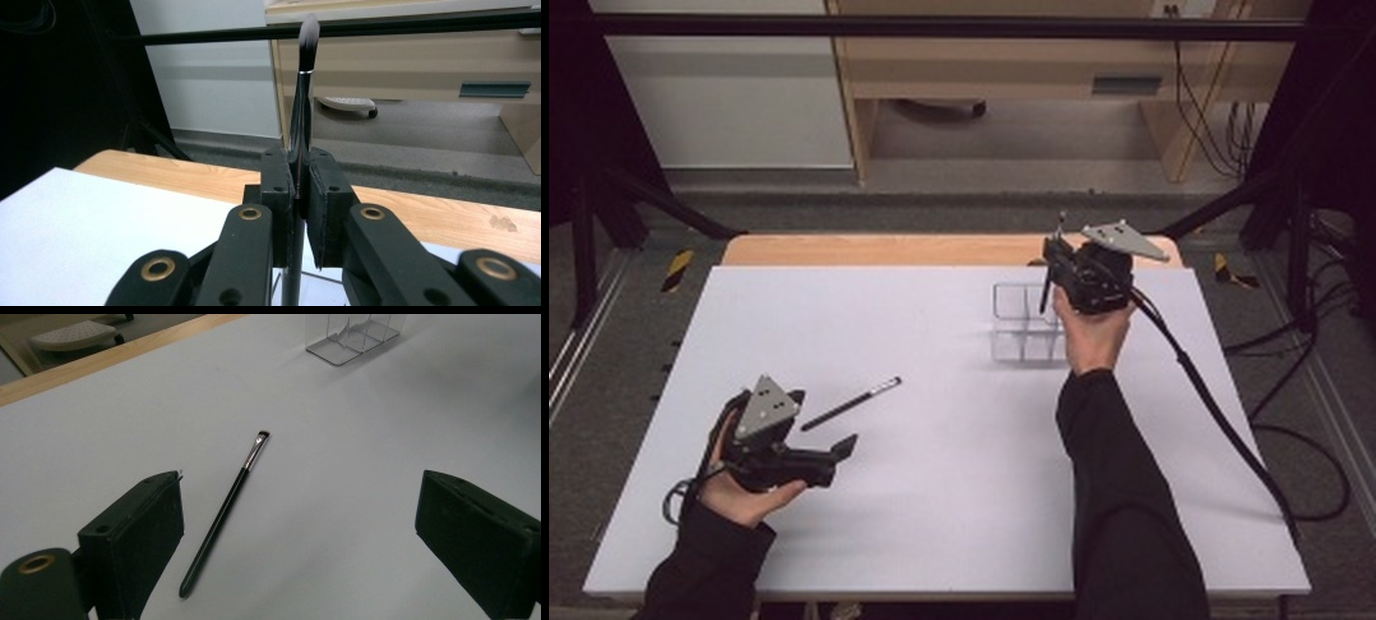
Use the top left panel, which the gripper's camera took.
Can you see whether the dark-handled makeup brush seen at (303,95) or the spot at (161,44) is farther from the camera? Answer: The spot at (161,44).
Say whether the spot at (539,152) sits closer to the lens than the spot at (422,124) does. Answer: Yes.
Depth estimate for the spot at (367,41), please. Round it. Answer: Around 115 cm.
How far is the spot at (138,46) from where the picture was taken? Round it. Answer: Around 127 cm.
